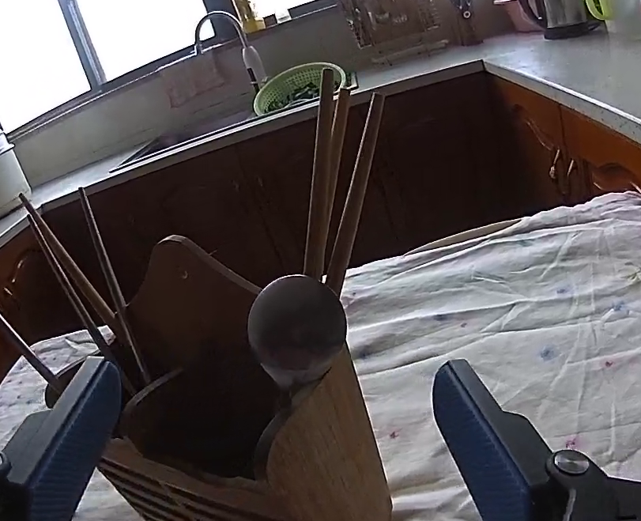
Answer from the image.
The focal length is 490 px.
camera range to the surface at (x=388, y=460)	28.9 centimetres
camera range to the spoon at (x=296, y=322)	16.3 centimetres
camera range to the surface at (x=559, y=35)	112.3 centimetres
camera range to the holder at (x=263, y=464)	15.0 centimetres
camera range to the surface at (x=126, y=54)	189.2 centimetres
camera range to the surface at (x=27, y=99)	197.0 centimetres
